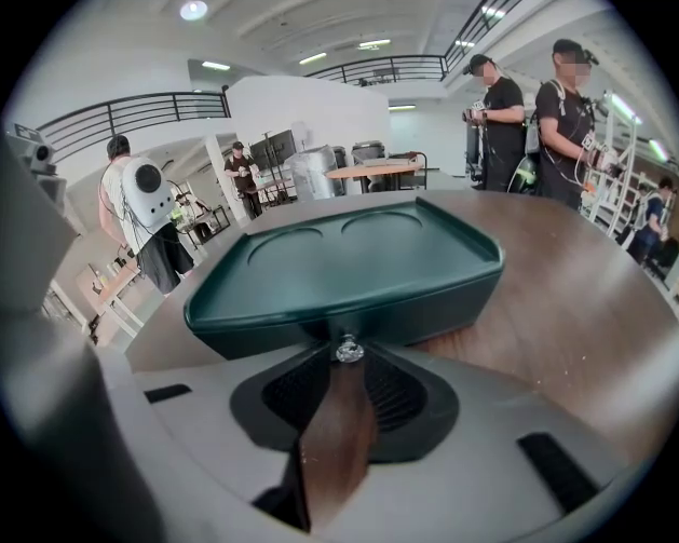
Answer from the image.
<question>Range to the point at 440,335? [centimeters] Number only.</question>
<answer>13.2</answer>
<question>Along the viewing direction, how far away is the point at 372,231? [centimeters] Number only.</question>
<answer>16.1</answer>
<question>Which sits closer to the camera, the point at 316,152 or the point at 330,114, in this frame?</question>
<answer>point at 316,152</answer>
<question>Verify: the point at 261,269 has smaller depth from the camera than the point at 259,140.</question>
<answer>yes</answer>
<question>How much distance separates the camera from the point at 336,363? [centimeters] Number only.</question>
<answer>13.8</answer>
<question>Calculate the distance from the point at 336,363 to the point at 330,114. [centimeters] Number only.</question>
<answer>439.1</answer>
<question>what's the real distance the point at 372,231 to the point at 440,335
[centimeters] Number only.</question>
<answer>12.0</answer>
